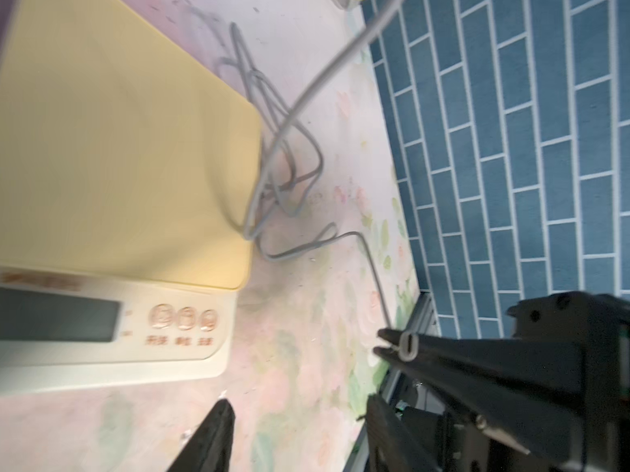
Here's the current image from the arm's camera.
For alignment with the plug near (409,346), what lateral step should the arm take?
It's 4.9 centimetres to the right.
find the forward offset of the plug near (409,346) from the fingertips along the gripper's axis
Around 2.8 centimetres to go.
